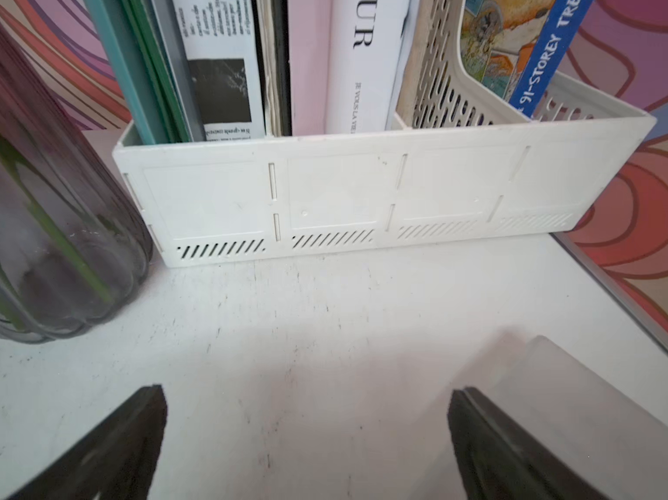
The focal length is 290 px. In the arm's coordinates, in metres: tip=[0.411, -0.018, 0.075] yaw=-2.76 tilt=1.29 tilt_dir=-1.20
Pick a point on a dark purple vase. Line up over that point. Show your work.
Dark purple vase: pixel (12, 204)
Spot straight below the gripper: (309, 459)
Error right in the picture ≈ -0.140 m
Error up in the picture ≈ 0.072 m
Picture right, in the arm's axes = (cos(yaw), sin(yaw)) = (cos(-2.76), sin(-2.76)) = (-0.928, -0.372)
Picture up, in the arm's axes = (-sin(yaw), cos(yaw)) = (0.372, -0.928)
Move = error right × picture right + error up × picture up = -0.140 × (-0.928, -0.372) + 0.072 × (0.372, -0.928) = (0.157, -0.015) m
Goal = tip + move = (0.411, -0.018) + (0.157, -0.015) = (0.568, -0.033) m
Distance to move = √(0.157² + (-0.015)²) = 0.158 m
Lined up to begin with (within 0.02 m)? 0.158 ≥ 0.02, so no
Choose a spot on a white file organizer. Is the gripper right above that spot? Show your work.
White file organizer: pixel (361, 194)
Spot straight below the gripper: (309, 459)
Error right in the picture ≈ 0.032 m
Error up in the picture ≈ 0.129 m
Picture right, in the arm's axes = (cos(yaw), sin(yaw)) = (cos(-2.76), sin(-2.76)) = (-0.928, -0.372)
Picture up, in the arm's axes = (-sin(yaw), cos(yaw)) = (0.372, -0.928)
Move = error right × picture right + error up × picture up = 0.032 × (-0.928, -0.372) + 0.129 × (0.372, -0.928) = (0.018, -0.132) m
Goal = tip + move = (0.411, -0.018) + (0.018, -0.132) = (0.429, -0.150) m
Distance to move = √(0.018² + (-0.132)²) = 0.133 m
Lined up (within 0.02 m)? 0.133 ≥ 0.02, so no
